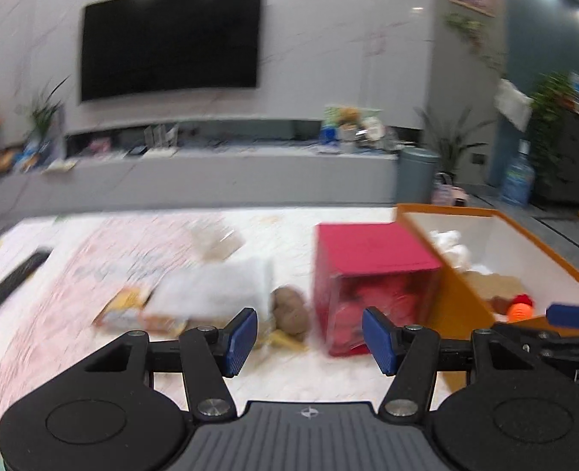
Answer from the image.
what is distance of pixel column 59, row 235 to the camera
I'd say 0.58 meters.

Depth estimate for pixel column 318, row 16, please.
That's 1.60 meters.

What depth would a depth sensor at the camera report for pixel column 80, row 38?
Its depth is about 1.38 meters.

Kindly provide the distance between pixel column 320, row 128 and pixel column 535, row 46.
2.04 meters

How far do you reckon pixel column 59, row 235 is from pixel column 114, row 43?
Around 1.53 meters, point to point.

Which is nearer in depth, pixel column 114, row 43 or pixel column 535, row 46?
Pixel column 114, row 43, I think.

